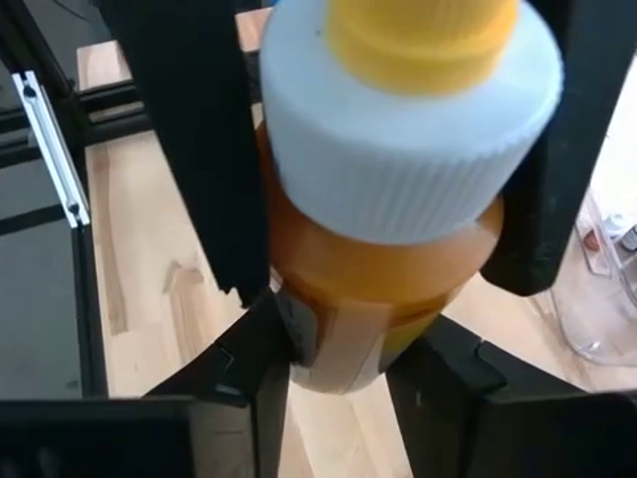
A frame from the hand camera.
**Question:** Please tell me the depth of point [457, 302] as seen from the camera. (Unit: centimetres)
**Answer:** ~39.6 centimetres

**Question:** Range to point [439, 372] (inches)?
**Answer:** ~2.9 inches

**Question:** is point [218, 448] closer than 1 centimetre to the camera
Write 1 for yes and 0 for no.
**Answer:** 0

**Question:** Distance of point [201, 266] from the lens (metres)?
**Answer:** ~0.410 metres

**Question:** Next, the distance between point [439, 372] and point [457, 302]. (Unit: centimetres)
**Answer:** ~34.0 centimetres

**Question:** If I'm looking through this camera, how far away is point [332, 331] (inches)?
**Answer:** ~2.6 inches

